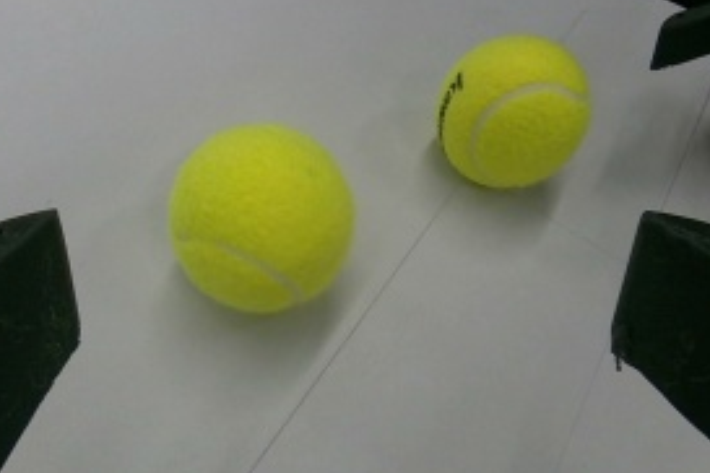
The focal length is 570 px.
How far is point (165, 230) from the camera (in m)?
0.234
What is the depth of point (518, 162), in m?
0.239
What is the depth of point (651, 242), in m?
0.082
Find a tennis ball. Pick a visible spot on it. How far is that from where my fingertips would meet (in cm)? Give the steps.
Where the fingertips would meet: at (333, 256), depth ≈ 10.8 cm
Tennis ball: at (261, 209), depth ≈ 17.4 cm
Forward = object depth - fingertip depth = 17.4 - 10.8 = 6.6 cm
Right of the fingertips ≈ -1.9 cm
Down from the fingertips ≈ -1.7 cm
Total distance = √(forward² + right² + down²) = √(6.6² + (-1.9)² + (-1.7)²) = 7.1 cm
